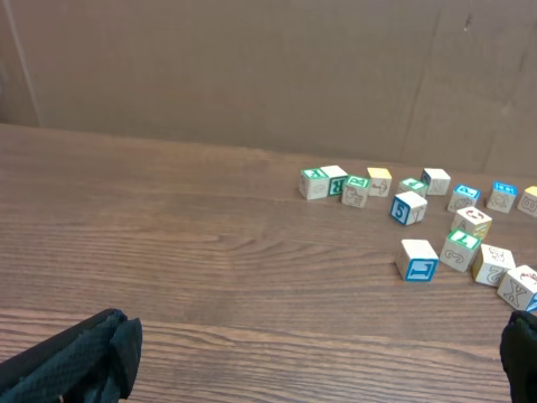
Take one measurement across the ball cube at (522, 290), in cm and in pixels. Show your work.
Actual span ≈ 4.0 cm
Endpoints: (511, 306), (535, 272)
Apparent span = √((535 - 511)² + (306 - 272)²) = 42 px
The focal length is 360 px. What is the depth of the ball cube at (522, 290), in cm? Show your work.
Distance = focal length · actual span / apparent span = 360 · 4.0 / 42 = 34.3 cm
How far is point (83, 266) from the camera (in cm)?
33.5
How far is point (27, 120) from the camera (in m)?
0.66
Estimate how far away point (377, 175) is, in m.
0.51
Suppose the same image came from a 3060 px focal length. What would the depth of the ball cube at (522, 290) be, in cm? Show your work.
Distance = focal length · actual span / apparent span = 3060 · 4.0 / 42 = 291.4 cm
